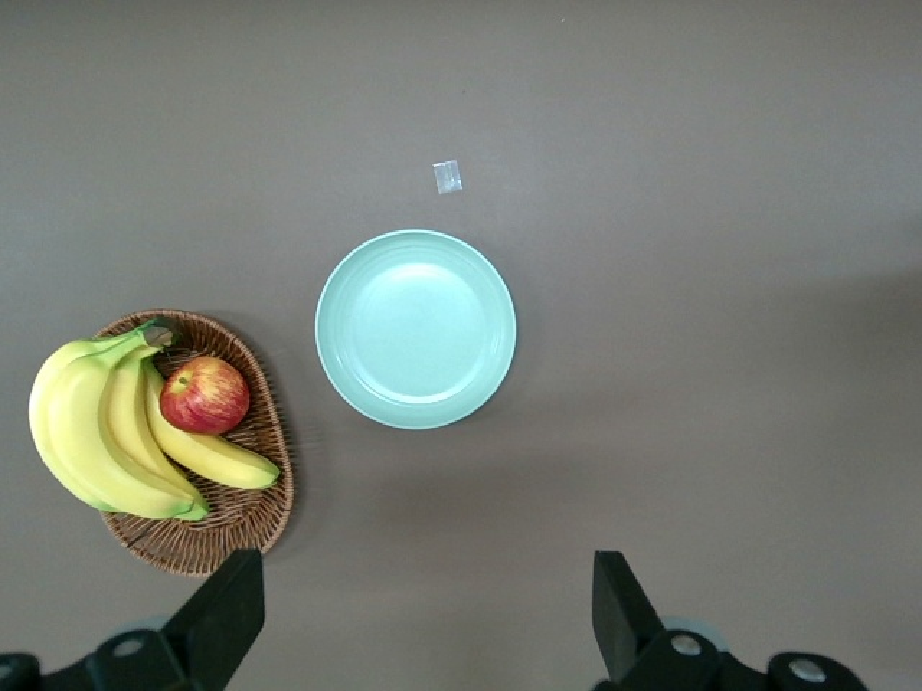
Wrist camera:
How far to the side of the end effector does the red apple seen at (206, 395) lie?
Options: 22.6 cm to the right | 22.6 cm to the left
22.6 cm to the left
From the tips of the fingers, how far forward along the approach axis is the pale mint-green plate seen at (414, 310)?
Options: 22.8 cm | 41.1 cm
41.1 cm
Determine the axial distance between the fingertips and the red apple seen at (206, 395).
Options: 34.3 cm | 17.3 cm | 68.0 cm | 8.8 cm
34.3 cm
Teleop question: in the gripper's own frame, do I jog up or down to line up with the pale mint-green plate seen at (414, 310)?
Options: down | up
up
